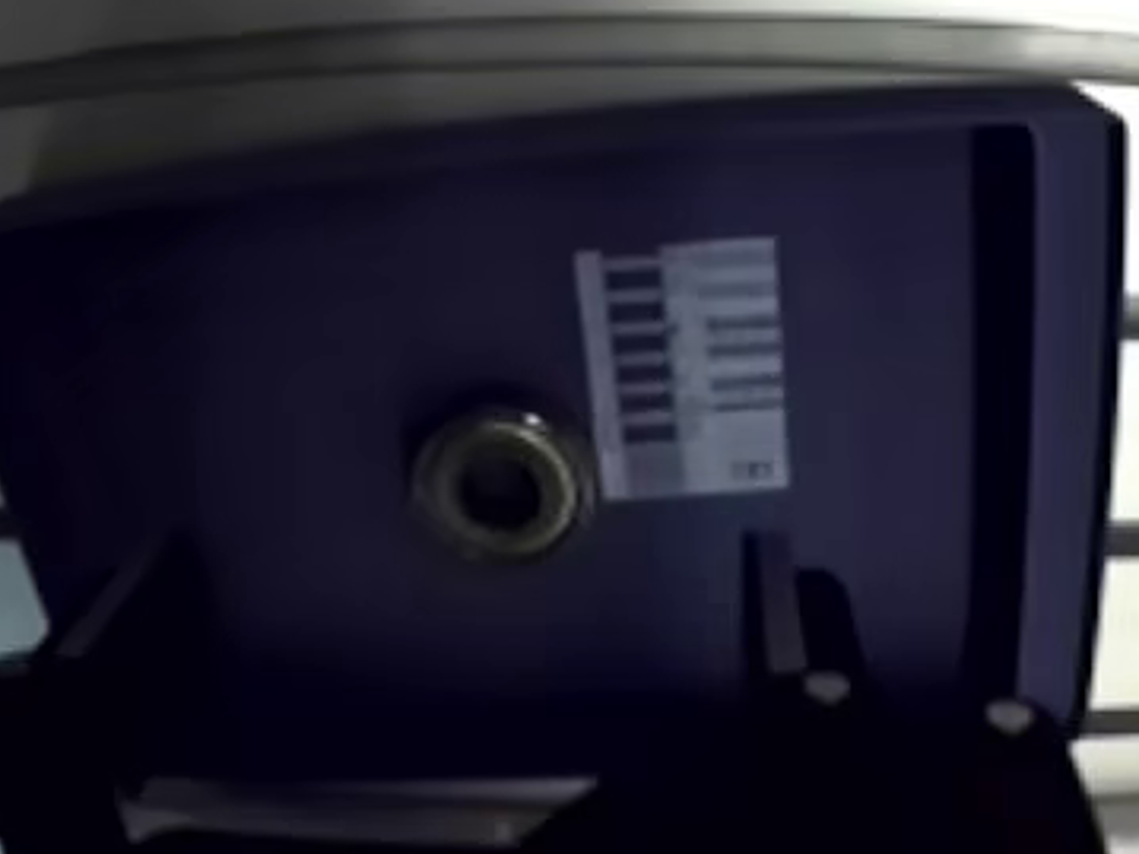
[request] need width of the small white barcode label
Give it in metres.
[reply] About 0.04 metres
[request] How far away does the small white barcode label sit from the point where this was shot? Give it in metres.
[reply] About 0.22 metres
